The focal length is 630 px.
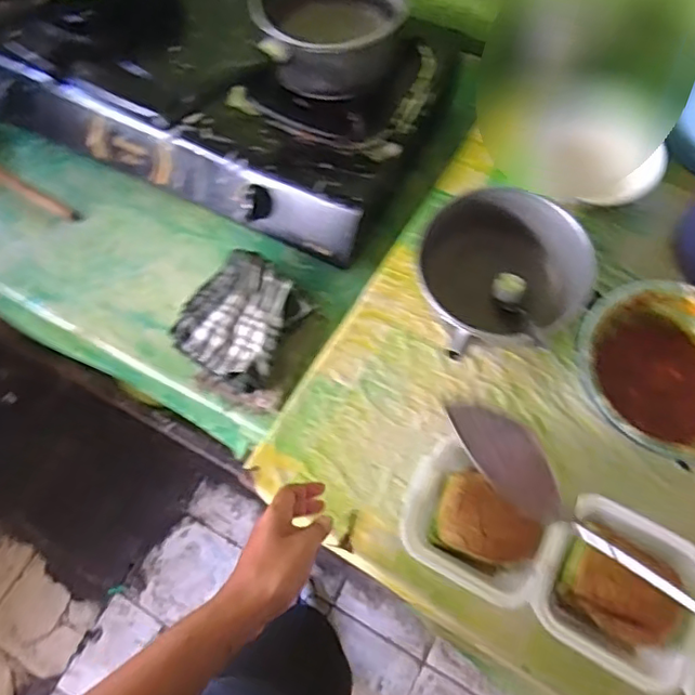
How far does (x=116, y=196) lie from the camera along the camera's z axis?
0.937m

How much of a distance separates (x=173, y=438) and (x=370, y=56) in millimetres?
907

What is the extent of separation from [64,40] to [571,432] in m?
0.910

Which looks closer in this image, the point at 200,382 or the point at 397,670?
the point at 200,382

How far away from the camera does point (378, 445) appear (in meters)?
0.677

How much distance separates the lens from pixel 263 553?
494 millimetres

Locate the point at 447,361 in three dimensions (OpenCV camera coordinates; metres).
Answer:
(0.112, 0.014, 0.714)

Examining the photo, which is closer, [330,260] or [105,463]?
[330,260]

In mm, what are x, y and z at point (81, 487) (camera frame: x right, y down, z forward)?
(-590, 310, 1380)

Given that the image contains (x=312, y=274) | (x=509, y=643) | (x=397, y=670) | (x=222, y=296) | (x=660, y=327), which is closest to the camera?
(x=509, y=643)

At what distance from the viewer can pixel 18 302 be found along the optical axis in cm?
84.0

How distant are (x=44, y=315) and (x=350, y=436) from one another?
471mm

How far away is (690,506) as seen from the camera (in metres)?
0.653

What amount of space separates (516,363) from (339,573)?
79.1 cm

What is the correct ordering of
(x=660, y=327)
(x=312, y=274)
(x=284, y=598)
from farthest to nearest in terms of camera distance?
(x=312, y=274)
(x=660, y=327)
(x=284, y=598)

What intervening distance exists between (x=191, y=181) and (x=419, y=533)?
537mm

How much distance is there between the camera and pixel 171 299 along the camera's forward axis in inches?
33.79

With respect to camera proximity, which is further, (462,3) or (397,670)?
(397,670)

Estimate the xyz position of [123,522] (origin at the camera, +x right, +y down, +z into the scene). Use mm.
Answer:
(-482, 376, 1348)

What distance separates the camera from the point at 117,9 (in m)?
0.922

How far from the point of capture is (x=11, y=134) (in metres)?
0.944

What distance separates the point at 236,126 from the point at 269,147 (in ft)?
0.241

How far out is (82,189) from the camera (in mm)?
973
